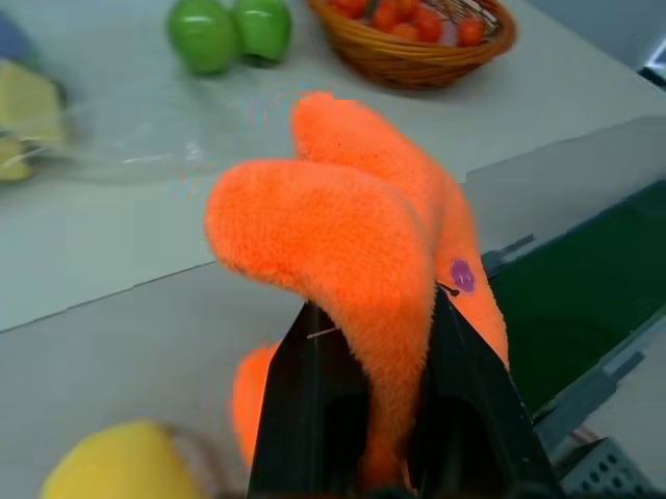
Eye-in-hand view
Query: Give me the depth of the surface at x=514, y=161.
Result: 45.0 cm.
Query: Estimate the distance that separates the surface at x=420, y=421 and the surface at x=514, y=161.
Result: 45.0 cm.
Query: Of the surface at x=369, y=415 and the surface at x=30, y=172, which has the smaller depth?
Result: The surface at x=369, y=415.
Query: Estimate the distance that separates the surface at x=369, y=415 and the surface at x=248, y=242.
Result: 3.2 cm.
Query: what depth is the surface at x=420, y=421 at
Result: 6.1 cm.
